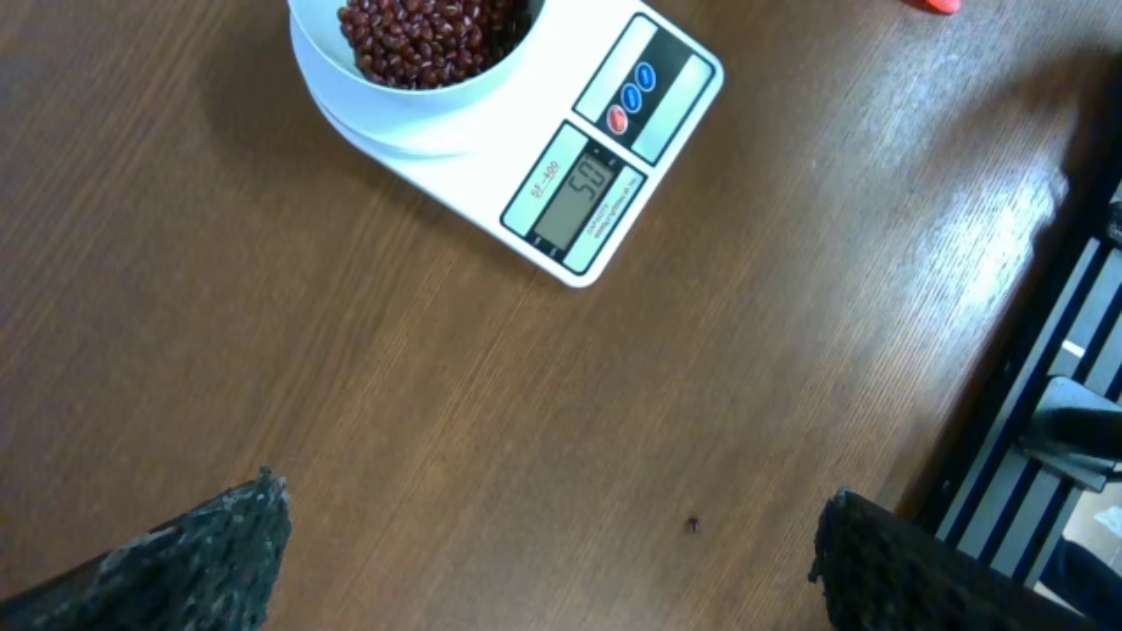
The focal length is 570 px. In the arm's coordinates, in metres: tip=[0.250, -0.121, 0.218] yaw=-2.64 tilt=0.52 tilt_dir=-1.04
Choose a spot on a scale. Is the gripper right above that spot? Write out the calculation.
Scale: at (544, 155)
Going straight down, the gripper lands at: (568, 403)
Offset right in the image ≈ -0.014 m
Offset up in the image ≈ 0.135 m
Image right, in the arm's axes = (cos(yaw), sin(yaw)) = (cos(-2.64), sin(-2.64)) = (-0.877, -0.481)
Image up, in the arm's axes = (-sin(yaw), cos(yaw)) = (0.481, -0.877)
Move = offset right × image right + offset up × image up = -0.014 × (-0.877, -0.481) + 0.135 × (0.481, -0.877) = (0.077, -0.112) m
Goal = tip + move = (0.250, -0.121) + (0.077, -0.112) = (0.327, -0.233) m
Length of the move = √(0.077² + (-0.112)²) = 0.136 m
Lined up (within 0.02 m)? 0.136 ≥ 0.02, so no
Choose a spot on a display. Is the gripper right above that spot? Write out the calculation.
Display: at (589, 176)
Going straight down, the gripper lands at: (568, 403)
Offset right in the image ≈ 0.011 m
Offset up in the image ≈ 0.125 m
Image right, in the arm's axes = (cos(yaw), sin(yaw)) = (cos(-2.64), sin(-2.64)) = (-0.877, -0.481)
Image up, in the arm's axes = (-sin(yaw), cos(yaw)) = (0.481, -0.877)
Move = offset right × image right + offset up × image up = 0.011 × (-0.877, -0.481) + 0.125 × (0.481, -0.877) = (0.050, -0.115) m
Goal = tip + move = (0.250, -0.121) + (0.050, -0.115) = (0.300, -0.236) m
Length of the move = √(0.050² + (-0.115)²) = 0.125 m
Lined up (within 0.02 m)? 0.125 ≥ 0.02, so no
